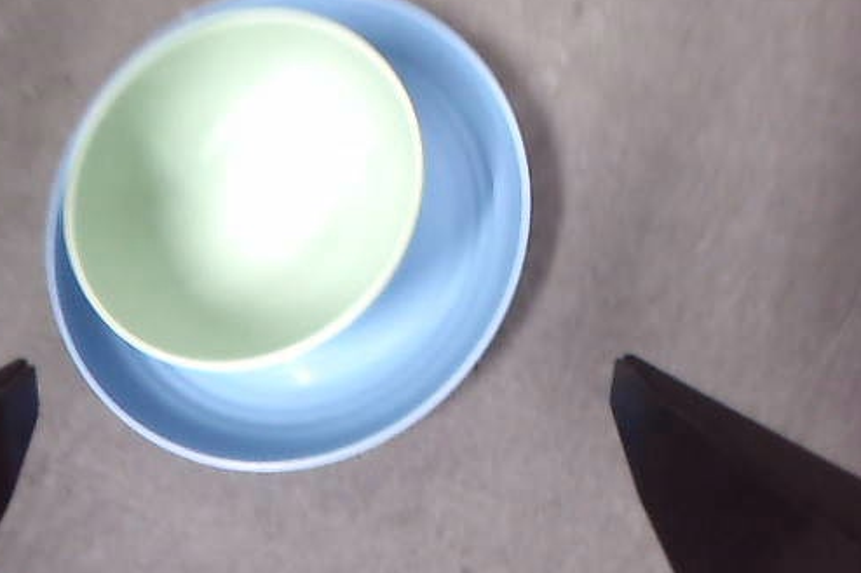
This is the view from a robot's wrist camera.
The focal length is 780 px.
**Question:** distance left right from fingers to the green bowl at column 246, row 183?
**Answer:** My estimate is 1.4in left.

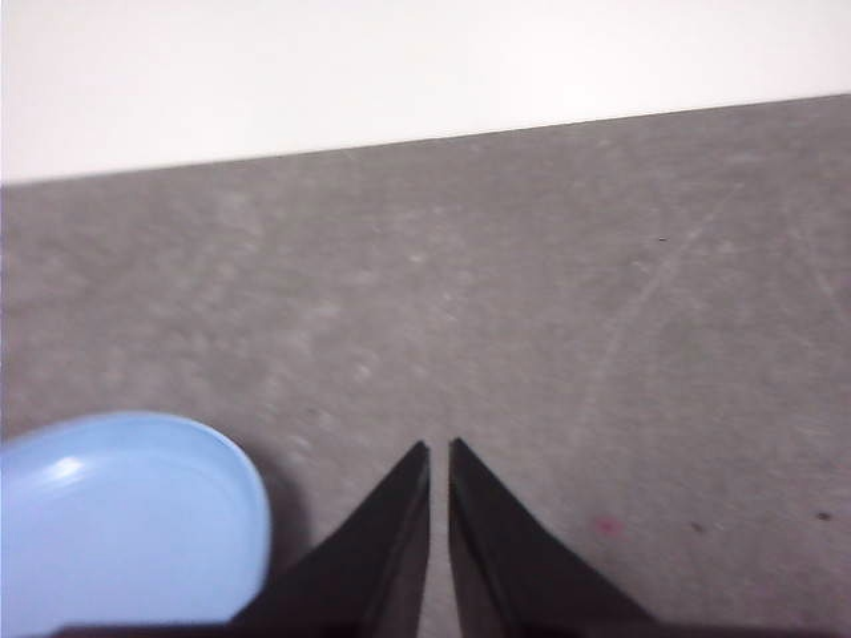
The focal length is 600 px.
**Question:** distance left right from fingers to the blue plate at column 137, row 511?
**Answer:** My estimate is 5.9in left.

